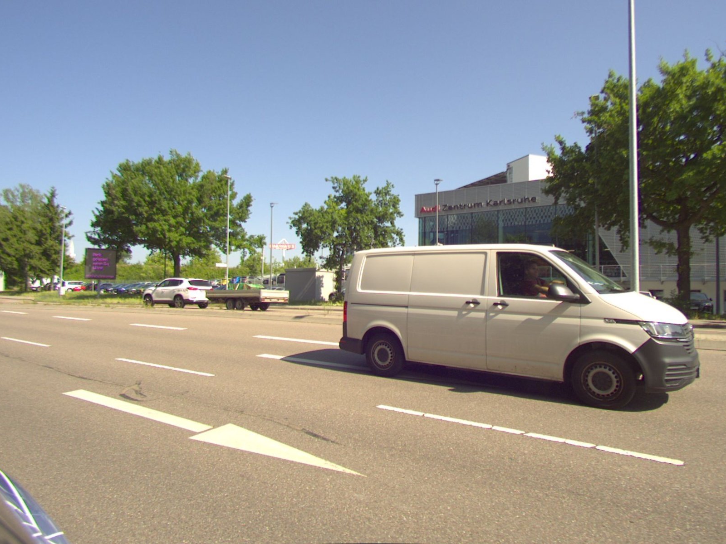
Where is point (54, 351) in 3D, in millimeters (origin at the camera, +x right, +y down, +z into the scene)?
(-6463, 1631, 9724)

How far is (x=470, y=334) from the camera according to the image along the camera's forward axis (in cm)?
588

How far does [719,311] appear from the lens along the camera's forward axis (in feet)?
68.6

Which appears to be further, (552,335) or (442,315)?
(442,315)

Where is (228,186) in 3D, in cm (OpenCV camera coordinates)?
(-1332, -826, 4545)

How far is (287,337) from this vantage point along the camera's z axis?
11390mm

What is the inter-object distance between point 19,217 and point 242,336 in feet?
226

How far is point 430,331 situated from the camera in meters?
6.22

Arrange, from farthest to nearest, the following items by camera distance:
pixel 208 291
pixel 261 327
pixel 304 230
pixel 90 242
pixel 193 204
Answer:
pixel 90 242
pixel 193 204
pixel 304 230
pixel 208 291
pixel 261 327

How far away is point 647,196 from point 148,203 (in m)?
36.8

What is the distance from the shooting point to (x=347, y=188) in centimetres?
3013

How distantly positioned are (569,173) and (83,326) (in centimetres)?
2251

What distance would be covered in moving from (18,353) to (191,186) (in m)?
36.0

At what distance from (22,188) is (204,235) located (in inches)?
1673

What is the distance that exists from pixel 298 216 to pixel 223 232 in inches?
754

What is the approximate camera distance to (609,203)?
776 inches

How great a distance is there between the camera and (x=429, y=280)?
633 centimetres

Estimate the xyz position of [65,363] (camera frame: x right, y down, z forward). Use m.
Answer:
(-5.42, 1.62, 8.43)

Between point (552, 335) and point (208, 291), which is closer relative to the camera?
point (552, 335)

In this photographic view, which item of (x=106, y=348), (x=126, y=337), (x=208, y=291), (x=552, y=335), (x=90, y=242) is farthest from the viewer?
(x=90, y=242)

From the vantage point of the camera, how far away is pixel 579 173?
2259 centimetres

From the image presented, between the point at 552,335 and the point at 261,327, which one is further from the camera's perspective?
the point at 261,327

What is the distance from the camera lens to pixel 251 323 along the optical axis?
50.5 ft
